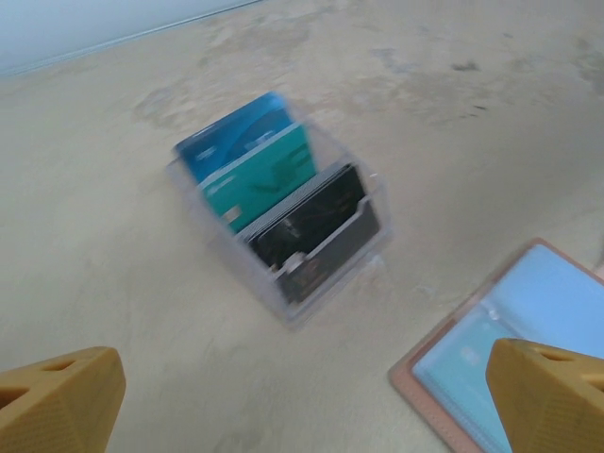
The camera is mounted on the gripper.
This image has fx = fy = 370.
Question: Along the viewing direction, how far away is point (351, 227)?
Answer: approximately 24.0 cm

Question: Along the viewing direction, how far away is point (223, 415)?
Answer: approximately 20.5 cm

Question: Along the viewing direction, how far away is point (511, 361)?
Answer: approximately 8.4 cm

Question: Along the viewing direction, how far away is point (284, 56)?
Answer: approximately 42.7 cm

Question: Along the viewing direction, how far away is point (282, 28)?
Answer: approximately 46.7 cm

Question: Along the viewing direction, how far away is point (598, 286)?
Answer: approximately 24.4 cm

